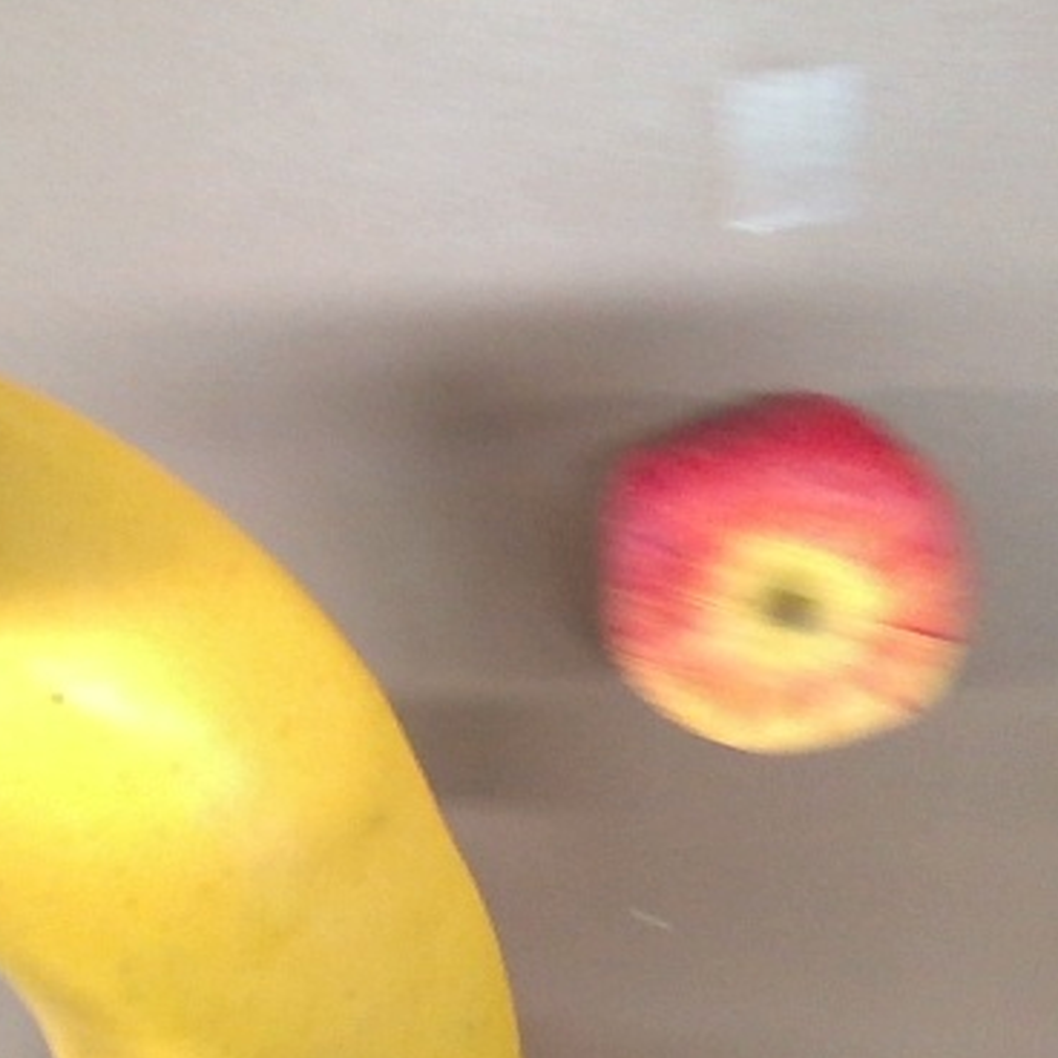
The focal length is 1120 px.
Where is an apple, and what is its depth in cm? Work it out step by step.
Position in the image: (786, 585)
Opposite edges: (748, 403), (817, 747)
Size in the image = sqrt((817 - 748)^2 + (747 - 403)^2) = 351 px
True size: about 6.7 cm
Depth = focal length * true size / size in the image = 1120 * 6.7 / 351 = 21.4 cm
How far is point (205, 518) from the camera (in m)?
0.100
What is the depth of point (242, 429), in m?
0.272
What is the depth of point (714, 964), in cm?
30.4
